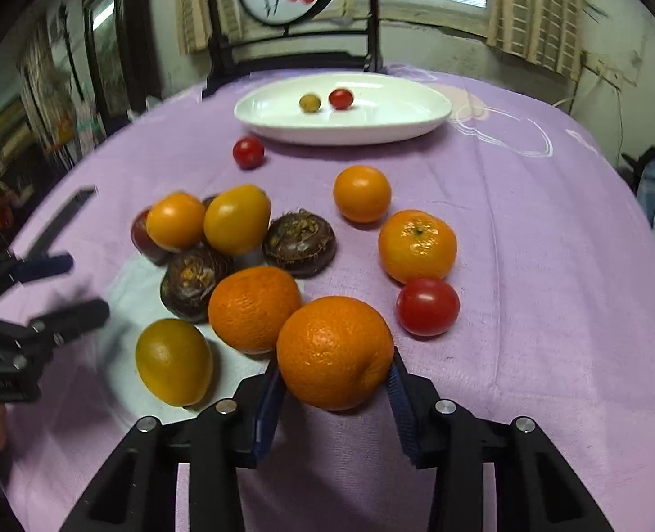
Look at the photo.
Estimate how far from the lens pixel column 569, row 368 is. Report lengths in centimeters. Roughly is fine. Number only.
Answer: 10
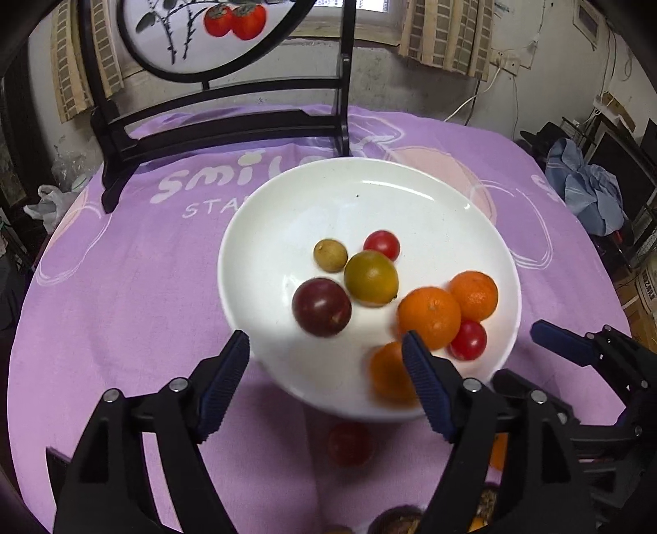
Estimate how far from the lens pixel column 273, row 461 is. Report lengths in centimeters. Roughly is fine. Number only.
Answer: 13
